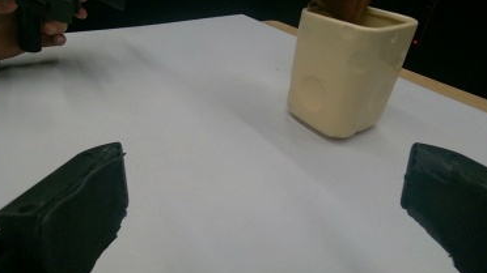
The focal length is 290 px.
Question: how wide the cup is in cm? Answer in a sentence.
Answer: The cup is approximately 9.8 centimeters in width.

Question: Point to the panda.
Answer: No panda in view, so I can't say.

